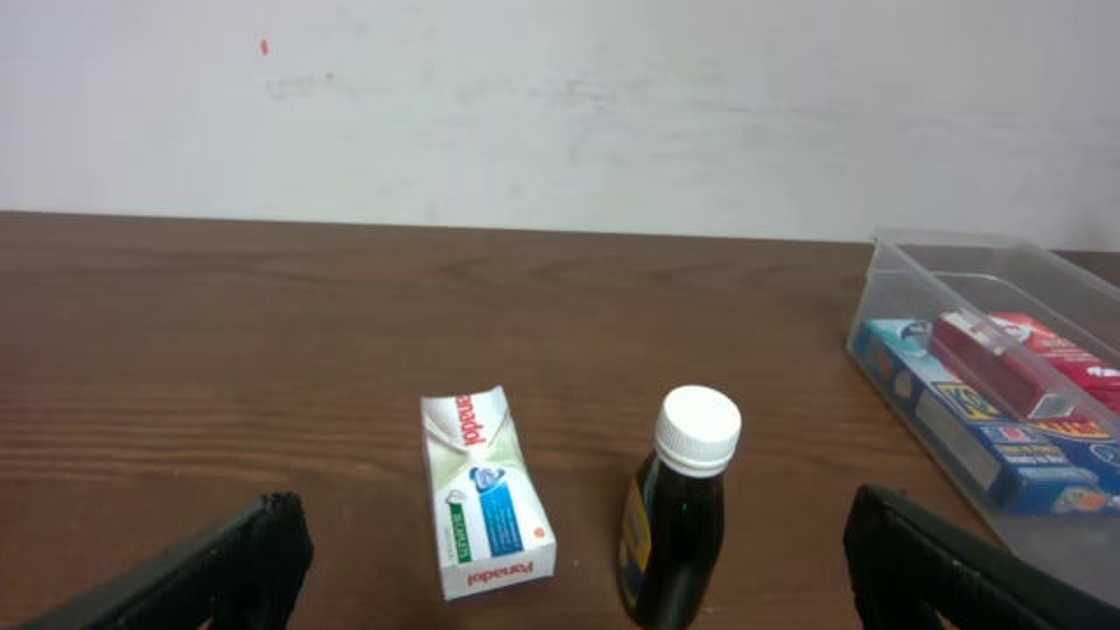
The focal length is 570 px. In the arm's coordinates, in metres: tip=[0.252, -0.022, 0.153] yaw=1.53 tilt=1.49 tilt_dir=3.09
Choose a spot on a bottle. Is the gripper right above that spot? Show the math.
Bottle: pixel (671, 539)
Spot straight below the gripper: below the picture
Offset right in the picture ≈ 0.053 m
Offset up in the picture ≈ 0.081 m
Picture right, in the arm's axes = (cos(yaw), sin(yaw)) = (cos(1.53), sin(1.53)) = (0.041, 0.999)
Picture up, in the arm's axes = (-sin(yaw), cos(yaw)) = (-0.999, 0.041)
Move = offset right × picture right + offset up × picture up = 0.053 × (0.041, 0.999) + 0.081 × (-0.999, 0.041) = (-0.079, 0.056) m
Goal = tip + move = (0.252, -0.022) + (-0.079, 0.056) = (0.173, 0.034) m
Distance to move = √((-0.079)² + 0.056²) = 0.097 m
Lined up (within 0.02 m)? 0.097 ≥ 0.02, so no
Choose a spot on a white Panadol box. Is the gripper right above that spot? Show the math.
White Panadol box: pixel (496, 541)
Spot straight below the gripper: below the picture
Offset right in the picture ≈ -0.016 m
Offset up in the picture ≈ 0.097 m
Picture right, in the arm's axes = (cos(yaw), sin(yaw)) = (cos(1.53), sin(1.53)) = (0.041, 0.999)
Picture up, in the arm's axes = (-sin(yaw), cos(yaw)) = (-0.999, 0.041)
Move = offset right × picture right + offset up × picture up = -0.016 × (0.041, 0.999) + 0.097 × (-0.999, 0.041) = (-0.098, -0.012) m
Goal = tip + move = (0.252, -0.022) + (-0.098, -0.012) = (0.154, -0.034) m
Distance to move = √((-0.098)² + (-0.012)²) = 0.099 m
Lined up (within 0.02 m)? 0.099 ≥ 0.02, so no
